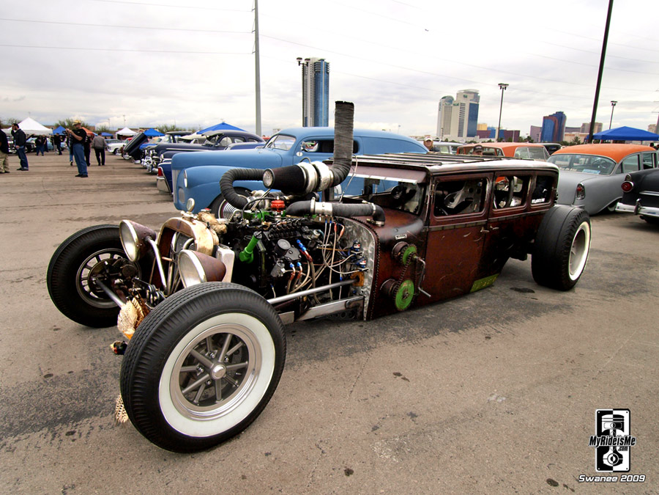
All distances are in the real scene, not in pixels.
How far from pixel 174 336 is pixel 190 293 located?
236 millimetres

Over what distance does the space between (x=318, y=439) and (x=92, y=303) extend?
7.66 ft

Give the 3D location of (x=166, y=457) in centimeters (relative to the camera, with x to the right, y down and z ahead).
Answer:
(-87, 113, 209)

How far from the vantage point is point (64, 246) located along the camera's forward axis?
310 centimetres

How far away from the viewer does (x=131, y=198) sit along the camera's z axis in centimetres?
1080

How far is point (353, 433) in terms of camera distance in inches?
90.6

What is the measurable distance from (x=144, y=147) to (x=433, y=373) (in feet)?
65.8

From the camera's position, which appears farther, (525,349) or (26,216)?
(26,216)

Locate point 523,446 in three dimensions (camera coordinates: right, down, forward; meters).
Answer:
(1.11, 1.14, 2.23)

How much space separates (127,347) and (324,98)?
583 inches

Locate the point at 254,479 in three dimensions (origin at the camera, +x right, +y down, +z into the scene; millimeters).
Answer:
(-380, 1170, 1966)

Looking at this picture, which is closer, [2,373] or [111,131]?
[2,373]

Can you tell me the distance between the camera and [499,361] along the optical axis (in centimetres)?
312

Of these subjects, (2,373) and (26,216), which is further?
(26,216)

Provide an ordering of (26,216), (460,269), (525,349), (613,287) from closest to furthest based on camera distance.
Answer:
1. (525,349)
2. (460,269)
3. (613,287)
4. (26,216)

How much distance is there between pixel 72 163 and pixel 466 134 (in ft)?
157

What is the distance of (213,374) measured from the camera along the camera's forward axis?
2115 mm

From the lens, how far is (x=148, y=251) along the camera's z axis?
10.3 ft

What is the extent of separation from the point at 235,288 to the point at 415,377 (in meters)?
1.56

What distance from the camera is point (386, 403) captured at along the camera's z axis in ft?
8.46

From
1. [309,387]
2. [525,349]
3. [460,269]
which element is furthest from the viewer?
[460,269]

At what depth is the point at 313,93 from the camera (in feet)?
51.8

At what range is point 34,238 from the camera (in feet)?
21.0
